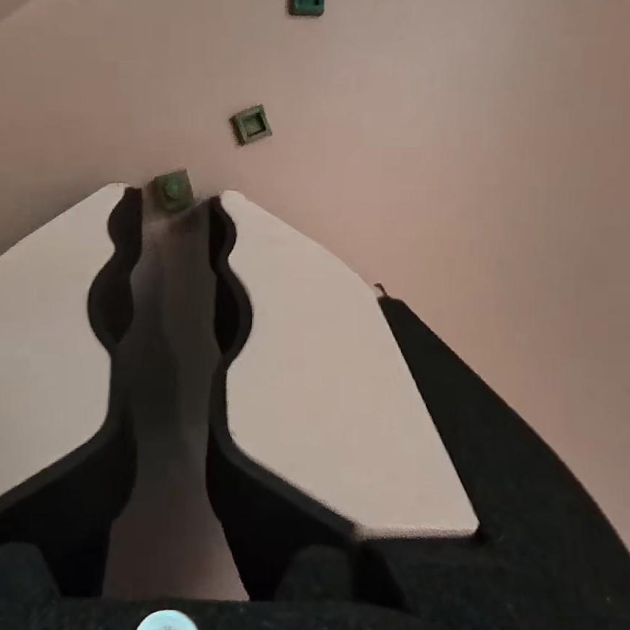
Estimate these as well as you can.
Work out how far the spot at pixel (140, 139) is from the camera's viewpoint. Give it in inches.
5 inches.
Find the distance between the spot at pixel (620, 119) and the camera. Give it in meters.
0.17 meters.
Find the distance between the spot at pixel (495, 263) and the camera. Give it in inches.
6 inches.
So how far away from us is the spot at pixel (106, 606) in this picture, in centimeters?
5 centimeters.
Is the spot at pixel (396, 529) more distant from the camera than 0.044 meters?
Yep.
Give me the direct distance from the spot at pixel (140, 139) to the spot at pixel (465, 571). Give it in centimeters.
11 centimeters.
